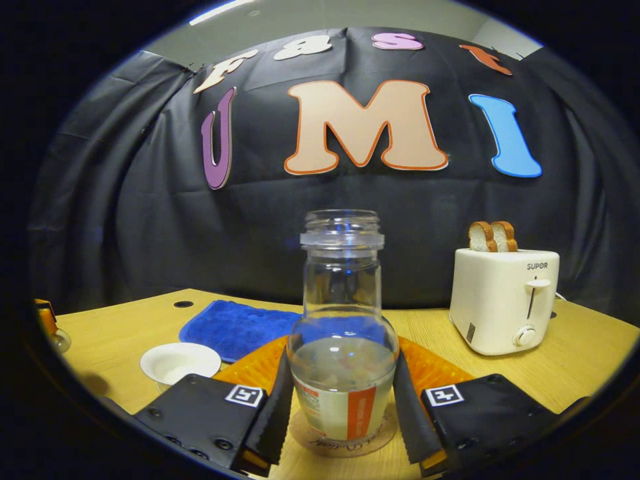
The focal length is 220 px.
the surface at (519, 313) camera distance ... 17.8 centimeters
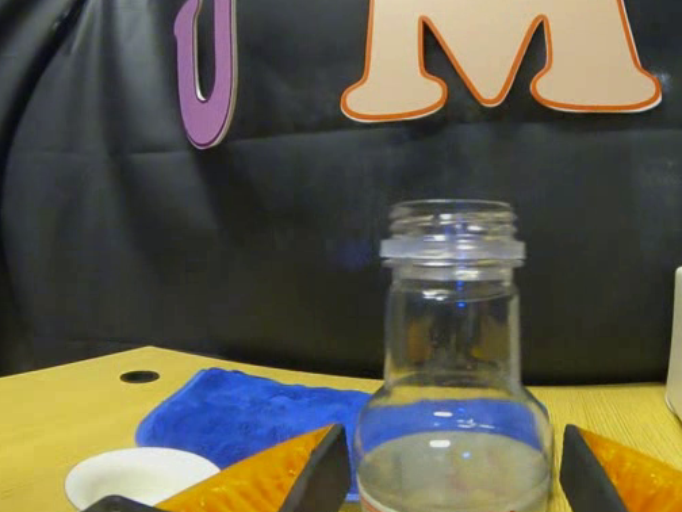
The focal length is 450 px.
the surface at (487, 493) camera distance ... 10.0 centimeters
